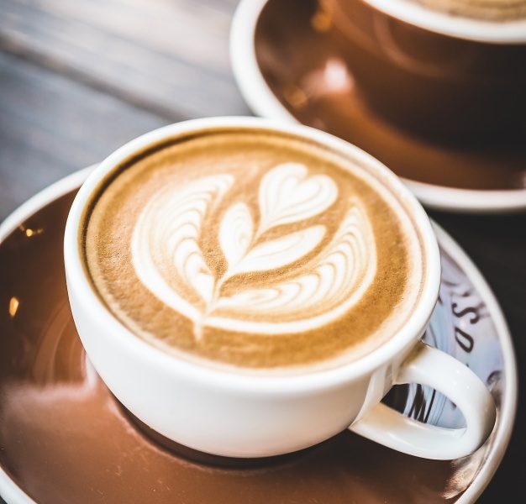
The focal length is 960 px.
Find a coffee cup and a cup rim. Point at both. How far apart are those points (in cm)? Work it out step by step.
Coffee cup: pixel (262, 292), depth ≈ 26.0 cm
Cup rim: pixel (230, 374), depth ≈ 23.5 cm
Offset in the image plane ≈ 2.1 cm
Depth offset = 26.0 - 23.5 = 2.5 cm
Total distance = √(offset in the image plane² + depth offset²) = √(2.1² + 2.5²) = 3.3 cm
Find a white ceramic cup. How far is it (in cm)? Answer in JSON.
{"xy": [276, 396], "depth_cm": 23.3}
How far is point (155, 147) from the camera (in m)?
0.291
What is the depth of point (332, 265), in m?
0.271
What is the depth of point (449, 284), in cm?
30.9
